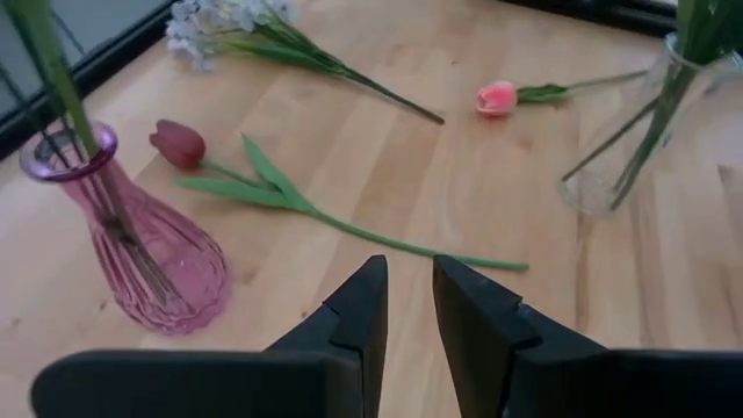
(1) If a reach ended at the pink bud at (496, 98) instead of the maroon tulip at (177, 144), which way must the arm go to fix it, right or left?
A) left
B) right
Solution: A) left
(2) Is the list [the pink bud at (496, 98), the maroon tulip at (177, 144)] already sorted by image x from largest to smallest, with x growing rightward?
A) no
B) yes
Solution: B) yes
